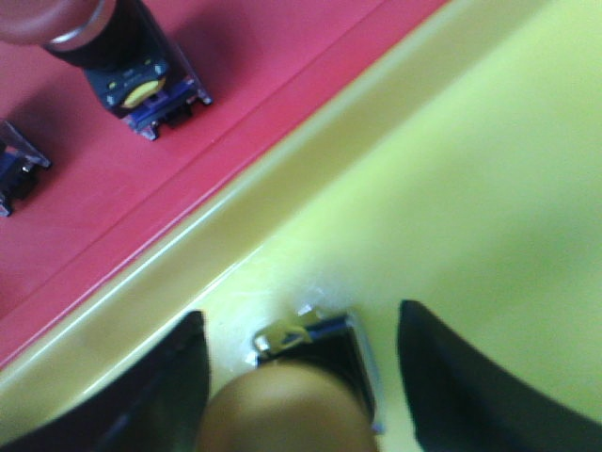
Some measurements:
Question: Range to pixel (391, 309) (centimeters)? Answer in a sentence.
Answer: Its depth is about 16.8 cm.

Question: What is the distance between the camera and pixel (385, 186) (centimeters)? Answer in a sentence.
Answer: Pixel (385, 186) sits about 17.5 cm away.

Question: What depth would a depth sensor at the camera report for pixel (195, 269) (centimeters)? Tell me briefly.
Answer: Depth: 16.8 cm.

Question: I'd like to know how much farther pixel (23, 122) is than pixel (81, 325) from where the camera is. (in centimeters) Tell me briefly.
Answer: About 4.8 cm.

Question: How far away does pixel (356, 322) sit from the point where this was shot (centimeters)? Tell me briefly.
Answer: Close to 16.7 cm.

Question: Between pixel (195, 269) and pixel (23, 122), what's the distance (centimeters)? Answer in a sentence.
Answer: The distance is about 10.8 cm.

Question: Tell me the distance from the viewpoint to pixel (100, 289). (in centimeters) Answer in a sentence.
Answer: I'd estimate 15.3 cm.

